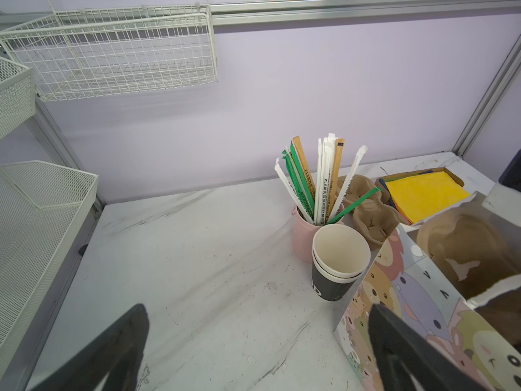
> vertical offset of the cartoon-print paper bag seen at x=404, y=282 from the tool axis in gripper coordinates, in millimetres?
It's 68 millimetres down.
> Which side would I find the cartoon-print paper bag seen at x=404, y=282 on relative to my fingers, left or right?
From what I can see, right.
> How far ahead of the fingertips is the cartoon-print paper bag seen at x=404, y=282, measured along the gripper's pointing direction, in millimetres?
79 millimetres forward.
